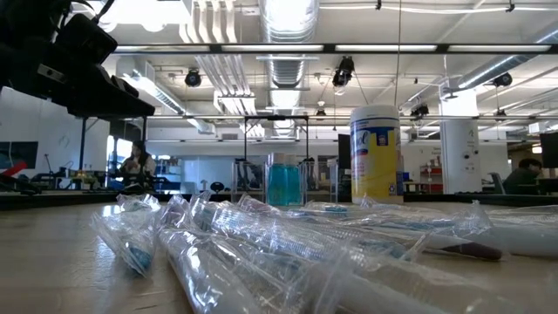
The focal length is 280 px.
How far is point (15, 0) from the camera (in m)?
0.334
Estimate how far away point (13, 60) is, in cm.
26.3
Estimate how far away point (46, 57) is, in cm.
29.6
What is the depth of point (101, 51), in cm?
37.7
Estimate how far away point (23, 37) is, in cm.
26.4
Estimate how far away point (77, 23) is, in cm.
33.6
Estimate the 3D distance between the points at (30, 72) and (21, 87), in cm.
1.6
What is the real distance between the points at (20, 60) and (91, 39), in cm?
10.5
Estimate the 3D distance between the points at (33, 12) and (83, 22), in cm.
6.7
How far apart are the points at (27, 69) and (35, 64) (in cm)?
0.9
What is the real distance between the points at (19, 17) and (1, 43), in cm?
3.7
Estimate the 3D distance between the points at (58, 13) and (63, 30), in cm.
6.3
